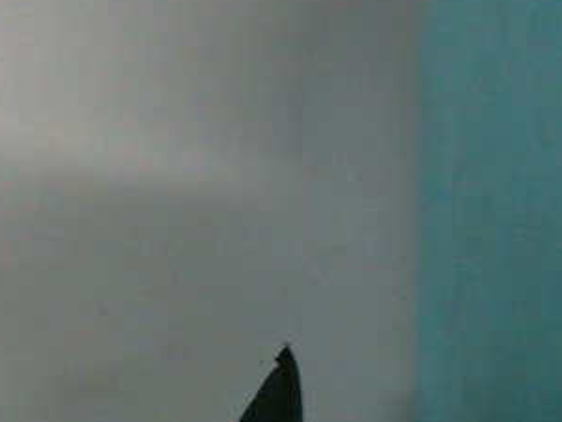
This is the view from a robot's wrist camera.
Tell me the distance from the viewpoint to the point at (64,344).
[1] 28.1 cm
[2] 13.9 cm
2

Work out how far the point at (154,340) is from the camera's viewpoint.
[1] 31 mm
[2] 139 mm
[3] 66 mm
2

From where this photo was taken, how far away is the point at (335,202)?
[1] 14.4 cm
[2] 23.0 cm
1

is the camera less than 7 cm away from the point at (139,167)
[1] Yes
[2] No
2

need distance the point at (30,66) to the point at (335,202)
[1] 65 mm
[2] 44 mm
1

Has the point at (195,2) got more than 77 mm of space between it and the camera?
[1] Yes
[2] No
1

